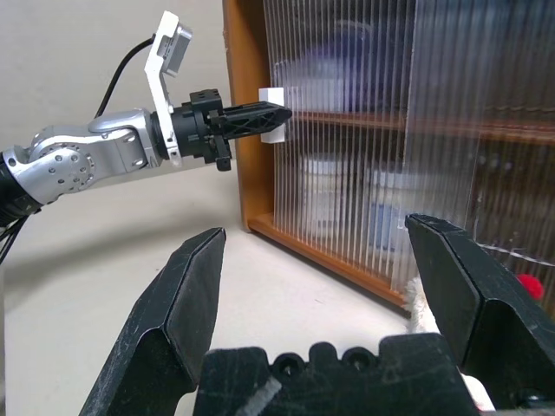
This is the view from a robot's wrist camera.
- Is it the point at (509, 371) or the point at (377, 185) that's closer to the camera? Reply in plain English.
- The nearer one is the point at (509, 371).
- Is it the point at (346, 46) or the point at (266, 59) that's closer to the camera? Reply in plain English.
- The nearer one is the point at (346, 46).
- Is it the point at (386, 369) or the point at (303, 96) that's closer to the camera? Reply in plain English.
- The nearer one is the point at (386, 369).
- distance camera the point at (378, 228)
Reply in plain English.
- Roughly 296 millimeters.
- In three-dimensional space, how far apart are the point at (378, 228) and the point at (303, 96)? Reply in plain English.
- I get 147 millimeters.
